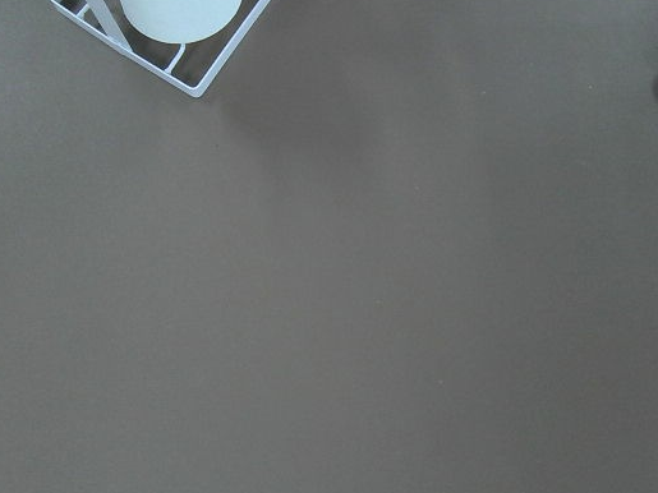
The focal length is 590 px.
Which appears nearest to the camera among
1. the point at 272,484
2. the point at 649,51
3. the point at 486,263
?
the point at 272,484

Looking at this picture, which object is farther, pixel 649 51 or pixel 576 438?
pixel 649 51

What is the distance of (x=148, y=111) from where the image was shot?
0.439m

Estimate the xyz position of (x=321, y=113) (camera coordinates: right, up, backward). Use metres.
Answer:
(-0.006, 0.100, -0.444)

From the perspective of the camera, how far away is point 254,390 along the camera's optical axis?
1.335ft

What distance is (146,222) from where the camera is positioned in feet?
1.393

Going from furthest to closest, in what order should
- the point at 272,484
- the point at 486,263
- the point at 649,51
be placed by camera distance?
the point at 649,51 → the point at 486,263 → the point at 272,484

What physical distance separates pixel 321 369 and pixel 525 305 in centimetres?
15.2

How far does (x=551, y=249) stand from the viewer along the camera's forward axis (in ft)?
1.418

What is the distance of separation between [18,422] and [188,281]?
144 millimetres

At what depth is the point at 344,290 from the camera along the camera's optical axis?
0.421m

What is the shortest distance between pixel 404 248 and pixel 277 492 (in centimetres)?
18.7

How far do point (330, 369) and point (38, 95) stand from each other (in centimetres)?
29.3

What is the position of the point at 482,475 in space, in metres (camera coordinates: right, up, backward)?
(0.104, -0.155, -0.403)

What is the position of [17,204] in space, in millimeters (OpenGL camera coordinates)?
(-222, 30, -424)

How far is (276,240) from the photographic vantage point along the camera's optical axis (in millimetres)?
426

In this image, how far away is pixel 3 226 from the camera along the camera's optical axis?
1.379 feet

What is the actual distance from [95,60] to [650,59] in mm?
428

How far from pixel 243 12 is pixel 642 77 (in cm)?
31.3

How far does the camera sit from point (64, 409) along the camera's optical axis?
1.314 feet

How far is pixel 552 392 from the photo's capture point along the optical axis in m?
0.414

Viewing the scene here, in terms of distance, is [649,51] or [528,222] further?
[649,51]

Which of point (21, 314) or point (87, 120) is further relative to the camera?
point (87, 120)
